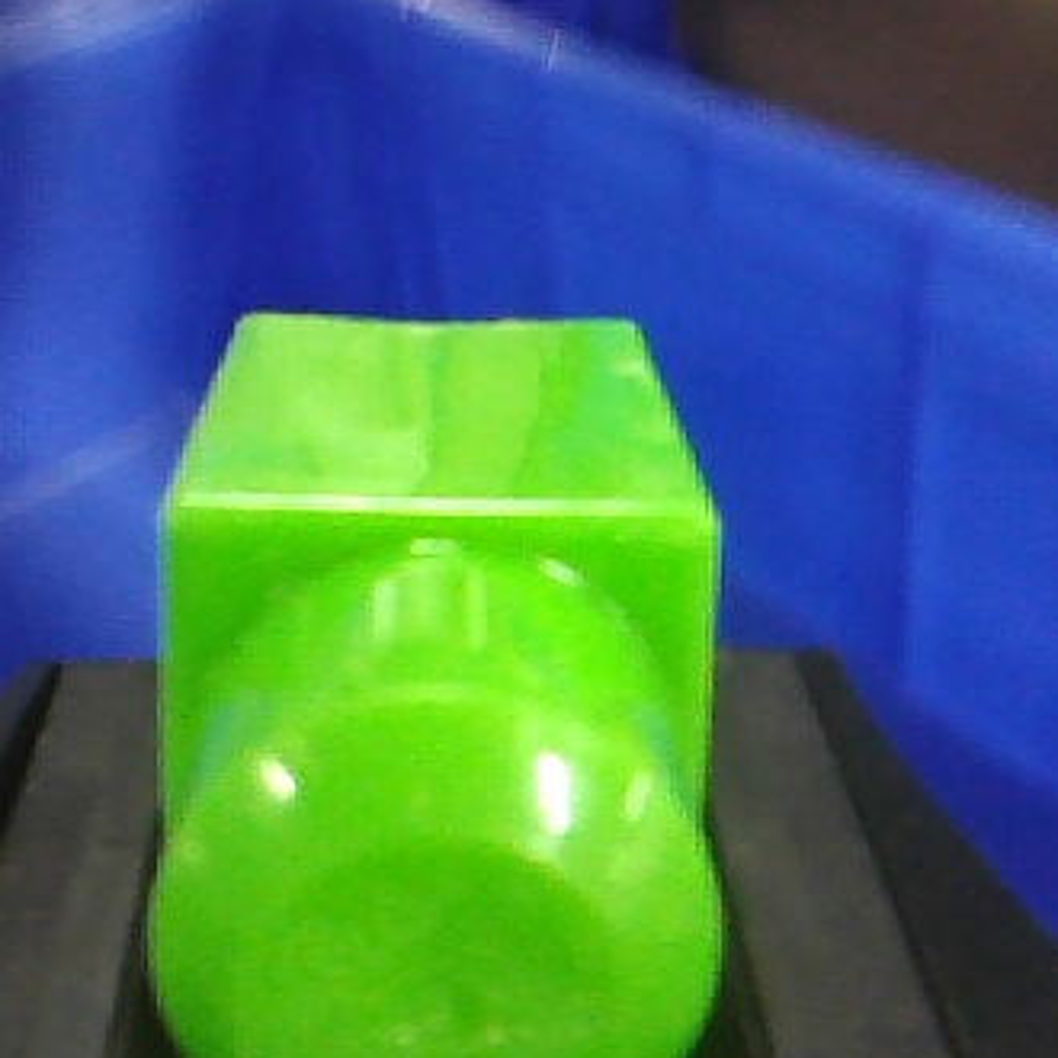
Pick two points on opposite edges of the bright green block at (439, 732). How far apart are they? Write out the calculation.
Physical size ≈ 3.3 cm
Opposite edges: (161, 732), (710, 732)
Apparent size = 710 − 161 = 549 px
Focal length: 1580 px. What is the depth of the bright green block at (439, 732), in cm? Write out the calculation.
Distance from the camera = focal length × physical size / apparent size = 1580 × 3.3 / 549 = 9.5 cm
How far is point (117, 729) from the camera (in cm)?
10.7
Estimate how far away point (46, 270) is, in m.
0.544
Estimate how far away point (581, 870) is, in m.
0.083
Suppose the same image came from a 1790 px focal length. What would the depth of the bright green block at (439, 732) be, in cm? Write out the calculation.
Distance from the camera = focal length × physical size / apparent size = 1790 × 3.3 / 549 = 10.8 cm
